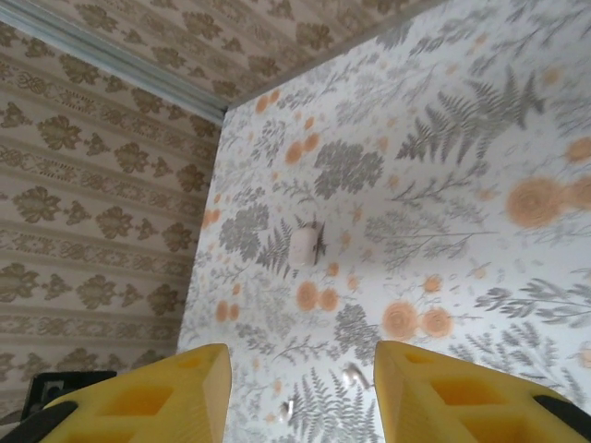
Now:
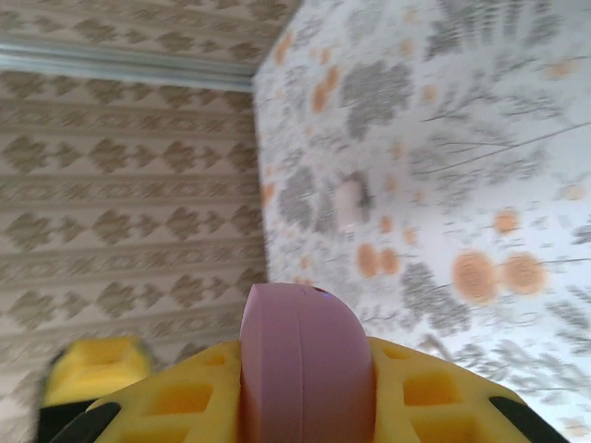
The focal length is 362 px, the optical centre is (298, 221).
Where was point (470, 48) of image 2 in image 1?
[430, 161]
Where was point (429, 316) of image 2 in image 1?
[356, 348]
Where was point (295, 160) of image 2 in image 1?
[252, 196]
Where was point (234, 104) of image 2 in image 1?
[197, 128]
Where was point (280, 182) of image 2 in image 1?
[228, 211]
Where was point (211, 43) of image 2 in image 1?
[199, 71]
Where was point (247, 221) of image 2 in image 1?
[177, 239]
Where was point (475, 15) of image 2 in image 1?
[437, 141]
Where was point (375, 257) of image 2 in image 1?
[316, 294]
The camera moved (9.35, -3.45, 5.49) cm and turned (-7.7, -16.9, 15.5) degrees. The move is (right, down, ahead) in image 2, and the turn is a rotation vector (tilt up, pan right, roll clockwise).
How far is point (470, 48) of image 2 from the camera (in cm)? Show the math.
Match in image 1: (430, 161)
Lens distortion: small
Without the rotation = (430, 161) rotated by (7.7, 16.9, -15.5) degrees = (543, 38)
Parallax in x = 543 − 470 = 73 px
Pixels from centre = 543 − 298 = 245 px
Depth = (focal length × move right − pixels from centre × move ahead) / parallax = (362 × 9.35 − 245 × 5.49) / 73 = (3384.7 − 1345.05) / 73 = 2039.65 / 73 = 27.9 cm
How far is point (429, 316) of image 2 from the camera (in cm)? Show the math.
Match in image 1: (356, 348)
Lens distortion: small
Without the rotation = (356, 348) rotated by (7.7, 16.9, -15.5) degrees = (498, 270)
Parallax in x = 498 − 429 = 69 px
Pixels from centre = 498 − 298 = 200 px
Depth = (focal length × move right − pixels from centre × move ahead) / parallax = (362 × 9.35 − 200 × 5.49) / 69 = (3384.7 − 1098) / 69 = 2286.7 / 69 = 33.1 cm
